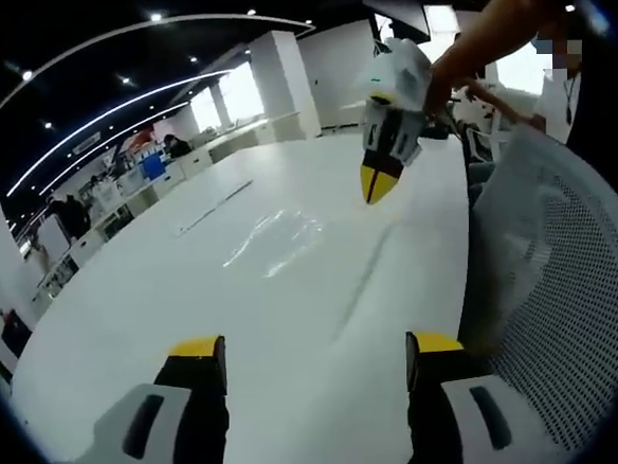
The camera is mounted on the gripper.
Which is the more distant of the spot at pixel (279, 68) and the spot at pixel (312, 192)? Tell me briefly. Answer: I think the spot at pixel (279, 68).
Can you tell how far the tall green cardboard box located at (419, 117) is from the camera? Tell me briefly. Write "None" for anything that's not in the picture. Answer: None
